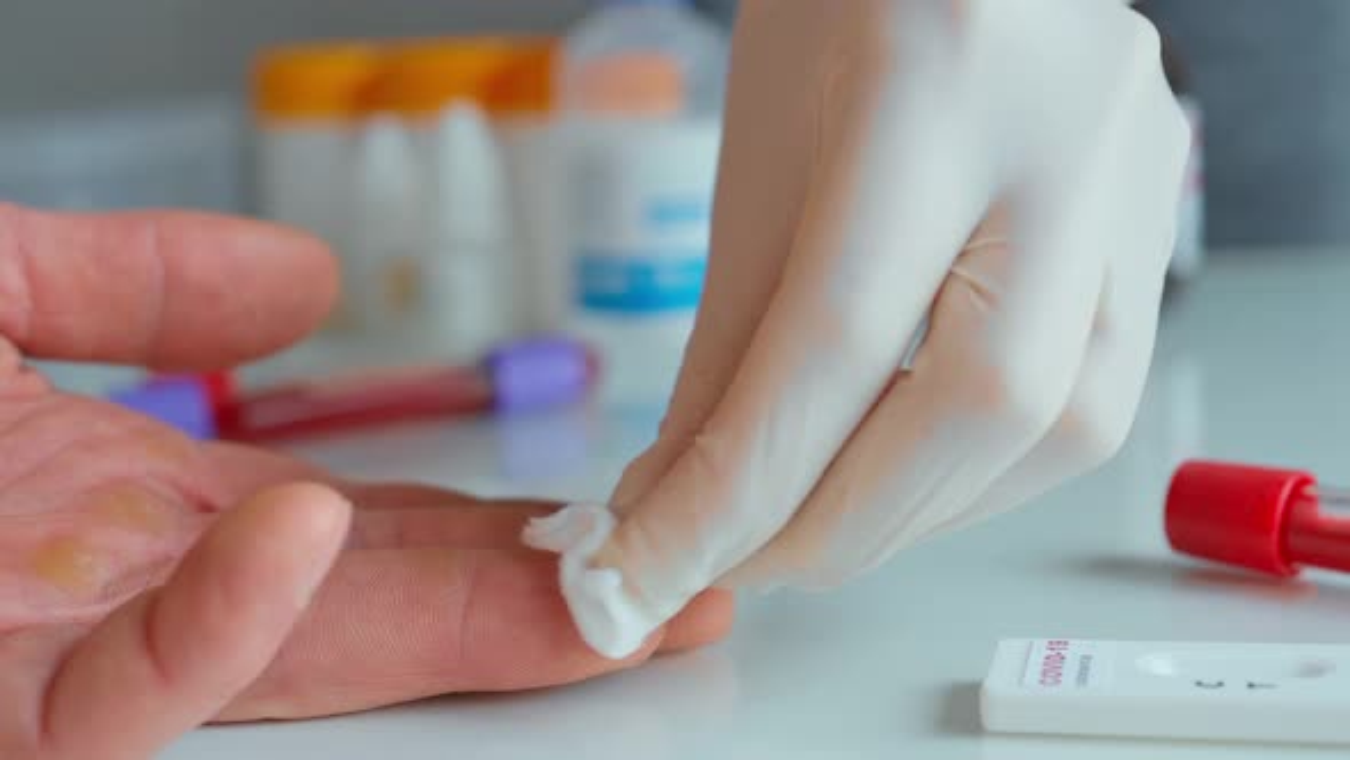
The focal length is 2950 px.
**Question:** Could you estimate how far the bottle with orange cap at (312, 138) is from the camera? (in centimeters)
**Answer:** 72.9 cm.

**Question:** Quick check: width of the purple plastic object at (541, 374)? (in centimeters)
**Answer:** 1.5 cm.

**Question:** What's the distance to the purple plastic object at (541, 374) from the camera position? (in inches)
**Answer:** 24.7 in.

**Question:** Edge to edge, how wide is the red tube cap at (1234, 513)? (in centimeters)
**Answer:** 1.6 cm.

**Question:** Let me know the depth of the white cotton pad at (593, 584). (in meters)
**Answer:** 0.417 m.

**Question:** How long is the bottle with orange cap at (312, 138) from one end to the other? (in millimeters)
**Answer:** 70 mm.

